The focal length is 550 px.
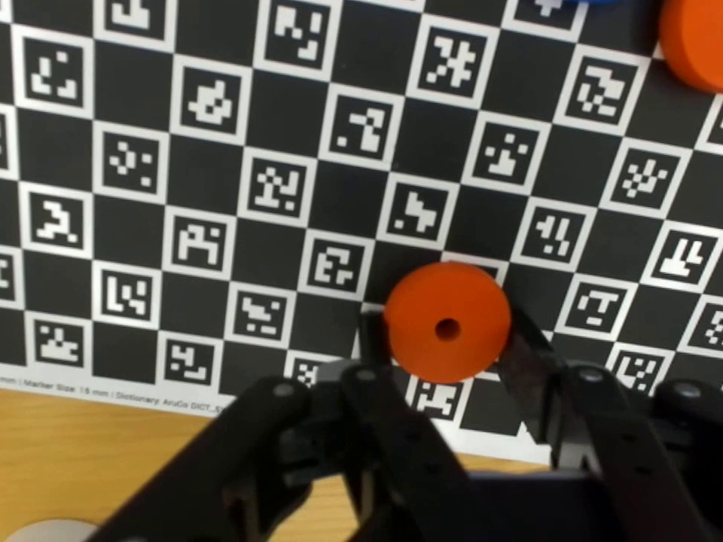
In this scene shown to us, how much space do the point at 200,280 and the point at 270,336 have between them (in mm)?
27

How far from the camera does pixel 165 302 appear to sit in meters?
0.16

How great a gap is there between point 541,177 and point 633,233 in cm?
3.3

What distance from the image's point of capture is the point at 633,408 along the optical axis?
0.12m

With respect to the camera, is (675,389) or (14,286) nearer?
(675,389)

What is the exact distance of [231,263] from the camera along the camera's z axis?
0.16 meters

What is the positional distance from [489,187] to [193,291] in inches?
3.56

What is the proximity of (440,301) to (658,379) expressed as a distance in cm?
8.1

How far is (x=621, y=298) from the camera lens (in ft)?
0.55

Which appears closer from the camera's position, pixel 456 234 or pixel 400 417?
pixel 400 417

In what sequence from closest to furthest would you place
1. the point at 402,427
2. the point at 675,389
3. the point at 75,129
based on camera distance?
the point at 402,427 < the point at 675,389 < the point at 75,129

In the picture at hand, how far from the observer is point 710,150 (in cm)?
15.2

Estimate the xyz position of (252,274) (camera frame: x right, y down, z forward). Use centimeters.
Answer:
(-3.2, 0.1, 16.1)

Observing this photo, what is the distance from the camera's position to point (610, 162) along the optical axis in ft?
0.50

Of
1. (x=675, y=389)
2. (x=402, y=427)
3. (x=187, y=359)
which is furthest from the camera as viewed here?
(x=187, y=359)

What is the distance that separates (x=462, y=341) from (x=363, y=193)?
0.166 feet

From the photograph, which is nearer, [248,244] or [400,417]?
[400,417]

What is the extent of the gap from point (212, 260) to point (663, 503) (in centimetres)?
12.3

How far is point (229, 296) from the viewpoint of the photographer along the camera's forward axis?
16.4cm

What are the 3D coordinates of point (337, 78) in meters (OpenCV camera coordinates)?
(-0.006, -0.049, 0.142)

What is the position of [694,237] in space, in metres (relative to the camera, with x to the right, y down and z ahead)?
(0.096, -0.010, 0.162)

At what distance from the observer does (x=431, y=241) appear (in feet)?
0.52

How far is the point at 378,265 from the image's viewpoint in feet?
0.53
